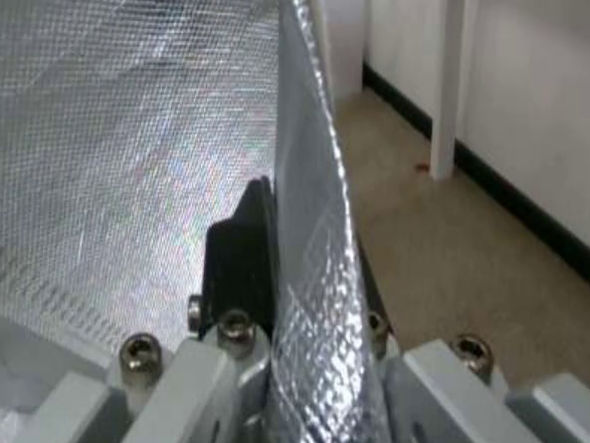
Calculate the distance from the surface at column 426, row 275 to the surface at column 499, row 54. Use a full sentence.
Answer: The straight-line distance between the surface at column 426, row 275 and the surface at column 499, row 54 is 39.9 cm.
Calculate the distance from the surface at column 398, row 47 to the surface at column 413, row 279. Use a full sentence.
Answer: The straight-line distance between the surface at column 398, row 47 and the surface at column 413, row 279 is 62.2 cm.
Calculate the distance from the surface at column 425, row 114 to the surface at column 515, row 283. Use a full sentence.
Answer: The straight-line distance between the surface at column 425, row 114 and the surface at column 515, row 283 is 49.5 cm.
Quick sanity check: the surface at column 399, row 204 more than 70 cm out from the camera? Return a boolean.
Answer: True
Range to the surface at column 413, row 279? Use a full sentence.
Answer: The surface at column 413, row 279 appears at a camera distance of 103.2 cm.
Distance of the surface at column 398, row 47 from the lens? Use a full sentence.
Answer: In this image, the depth of the surface at column 398, row 47 is roughly 143.7 cm.
